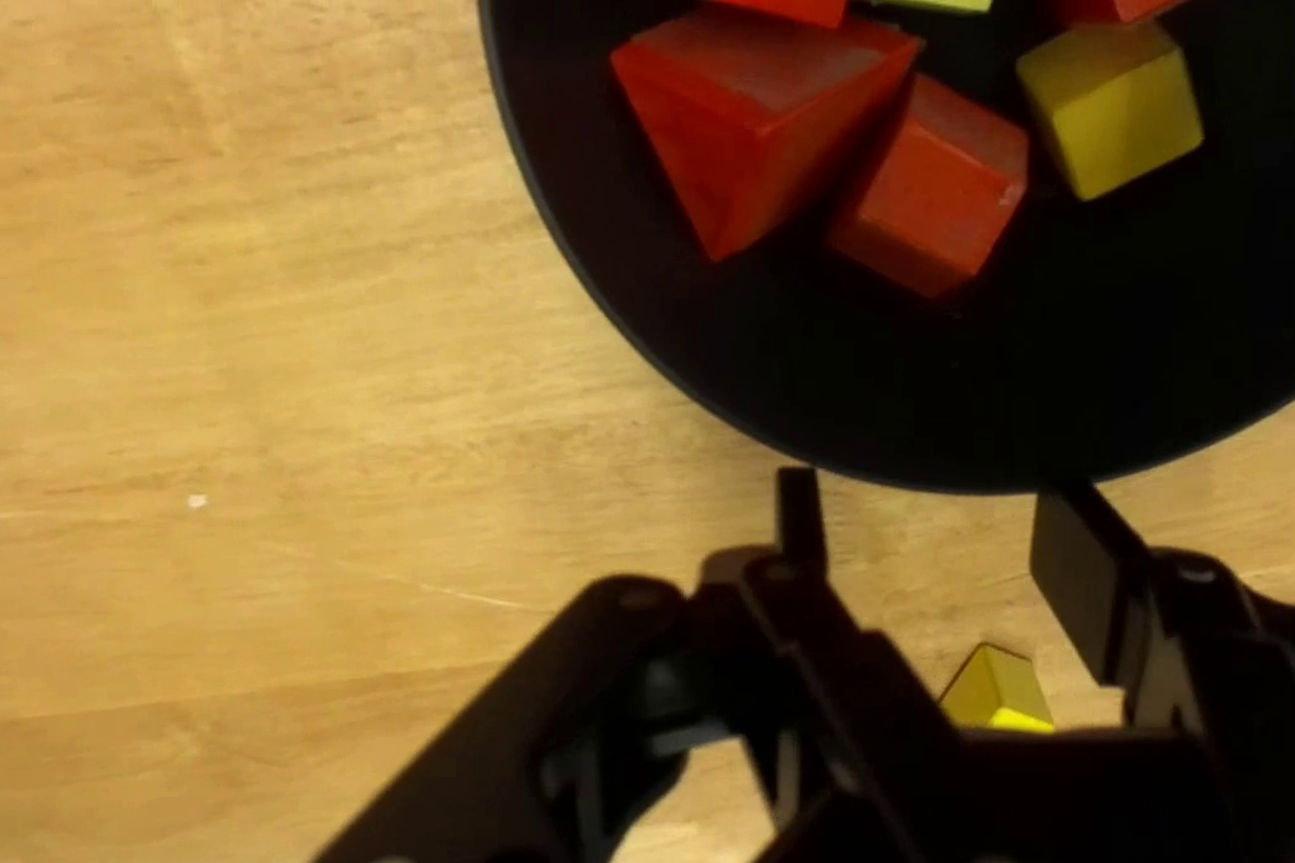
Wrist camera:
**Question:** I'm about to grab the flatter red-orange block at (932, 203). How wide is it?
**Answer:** 1.1 inches

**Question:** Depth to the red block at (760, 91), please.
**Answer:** 6.3 inches

